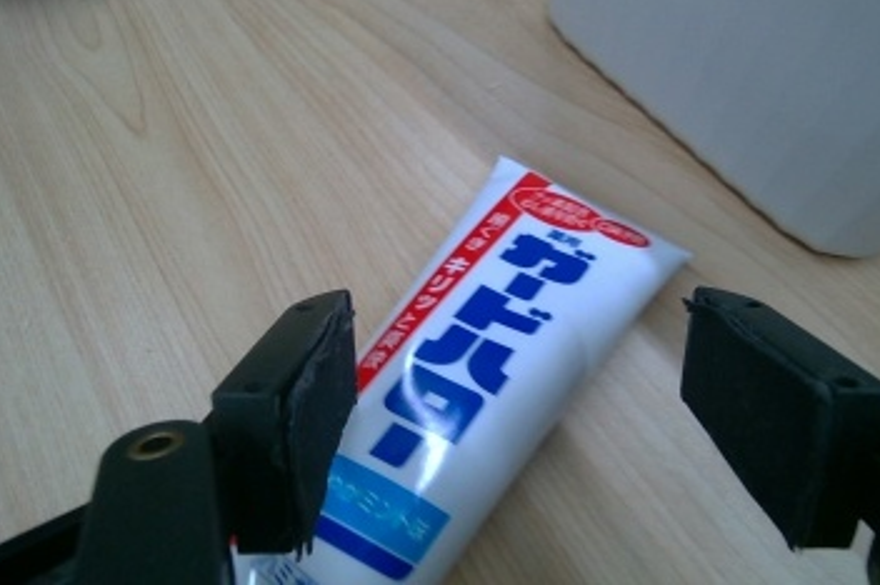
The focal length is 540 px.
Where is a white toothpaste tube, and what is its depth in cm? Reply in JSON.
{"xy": [538, 281], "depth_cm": 13.1}
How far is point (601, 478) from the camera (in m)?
0.13
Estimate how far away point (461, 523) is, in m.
0.10
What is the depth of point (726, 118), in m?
0.15
